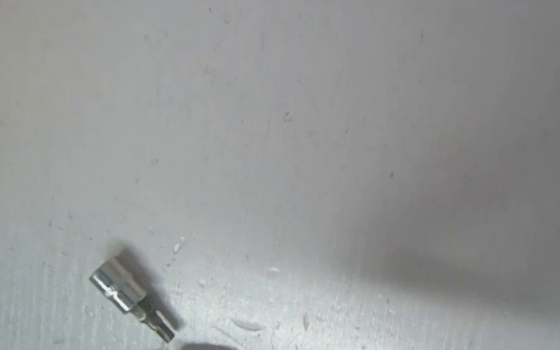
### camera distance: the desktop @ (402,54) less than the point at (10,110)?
yes

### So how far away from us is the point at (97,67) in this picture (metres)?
0.140 m

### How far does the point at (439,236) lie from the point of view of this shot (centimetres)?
12.5 cm

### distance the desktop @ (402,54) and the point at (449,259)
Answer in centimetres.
5.9 cm

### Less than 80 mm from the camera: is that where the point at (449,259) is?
no

